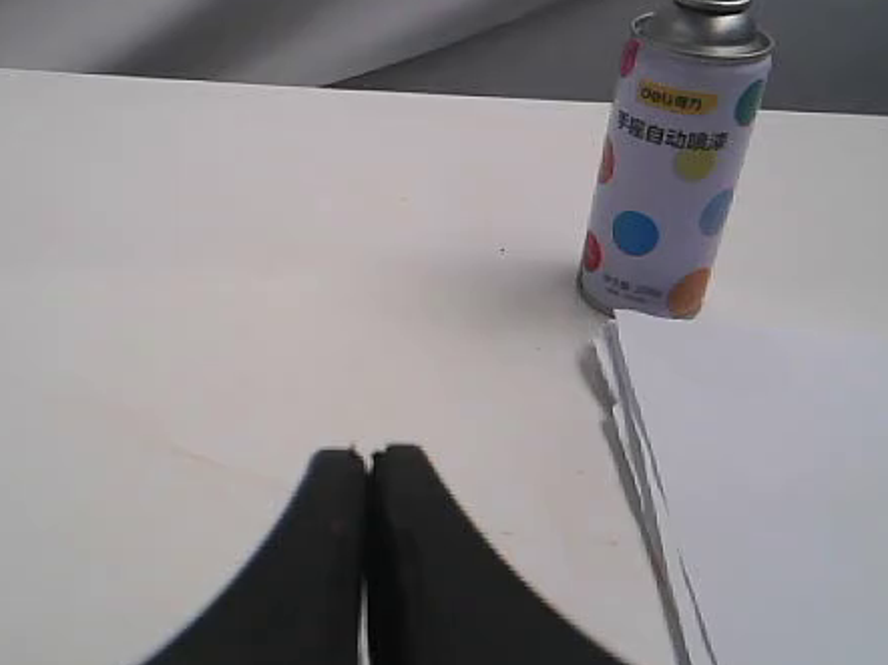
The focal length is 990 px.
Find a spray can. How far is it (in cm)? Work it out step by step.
Position in the image: (676, 167)
Opposite edges: (608, 118), (744, 155)
Apparent size = √((744 - 608)² + (155 - 118)²) = 141 px
Physical size ≈ 5.8 cm
Distance = focal length · physical size / apparent size = 990 · 5.8 / 141 = 40.7 cm
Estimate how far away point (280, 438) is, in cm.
38.6
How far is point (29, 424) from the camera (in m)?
0.388
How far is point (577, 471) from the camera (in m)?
0.377
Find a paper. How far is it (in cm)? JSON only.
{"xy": [846, 541], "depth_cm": 35.2}
